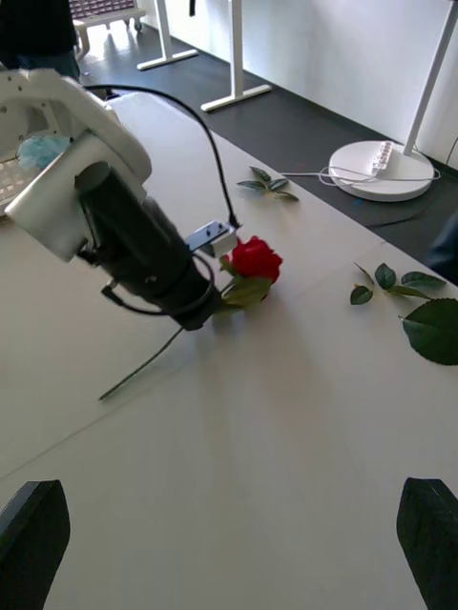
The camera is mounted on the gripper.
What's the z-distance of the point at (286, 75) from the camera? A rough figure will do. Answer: 2672 millimetres
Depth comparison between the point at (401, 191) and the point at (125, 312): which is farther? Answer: the point at (401, 191)
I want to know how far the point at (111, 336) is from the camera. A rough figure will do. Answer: 537 millimetres
